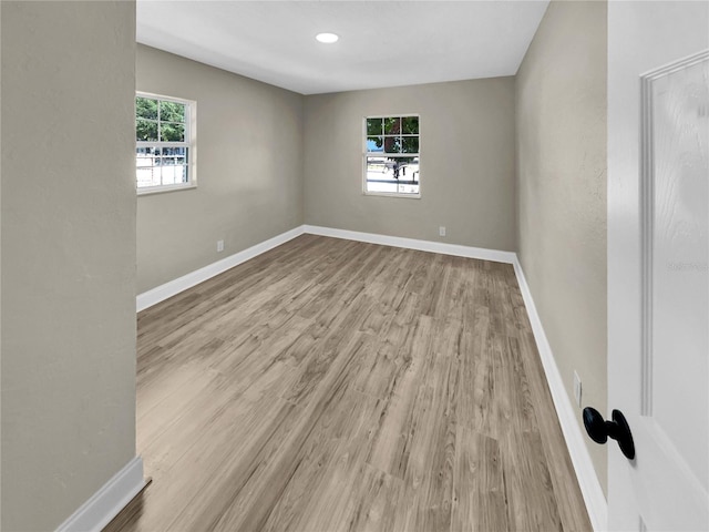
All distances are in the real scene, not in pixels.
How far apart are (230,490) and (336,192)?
17.1 feet

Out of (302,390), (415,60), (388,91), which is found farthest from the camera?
(388,91)

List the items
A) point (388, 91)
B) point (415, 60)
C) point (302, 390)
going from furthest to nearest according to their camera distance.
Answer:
point (388, 91)
point (415, 60)
point (302, 390)

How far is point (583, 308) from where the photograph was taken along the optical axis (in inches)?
67.6

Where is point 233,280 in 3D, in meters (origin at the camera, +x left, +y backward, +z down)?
(1.41, -4.40, 0.17)

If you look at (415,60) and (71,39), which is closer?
(71,39)

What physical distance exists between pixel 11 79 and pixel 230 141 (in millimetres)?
3867

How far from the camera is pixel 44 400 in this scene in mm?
1190

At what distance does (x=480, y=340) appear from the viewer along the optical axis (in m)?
2.96

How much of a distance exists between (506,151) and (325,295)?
10.2 ft

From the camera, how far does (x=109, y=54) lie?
4.30ft

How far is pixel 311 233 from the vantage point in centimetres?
670

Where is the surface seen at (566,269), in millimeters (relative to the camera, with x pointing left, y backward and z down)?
(-1151, -2051, 21)

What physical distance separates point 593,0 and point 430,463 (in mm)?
2129

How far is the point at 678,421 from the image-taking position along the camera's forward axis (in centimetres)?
48

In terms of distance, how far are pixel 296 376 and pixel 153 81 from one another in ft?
10.1

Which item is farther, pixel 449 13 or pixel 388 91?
pixel 388 91

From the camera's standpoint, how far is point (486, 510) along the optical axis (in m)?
1.49

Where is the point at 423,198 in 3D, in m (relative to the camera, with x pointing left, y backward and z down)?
(-1.04, -5.67, -1.00)

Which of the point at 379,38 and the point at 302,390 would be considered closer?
the point at 302,390

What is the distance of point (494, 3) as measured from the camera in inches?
102

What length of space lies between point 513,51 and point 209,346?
3.88m

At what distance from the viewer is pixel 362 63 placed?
4.17 meters
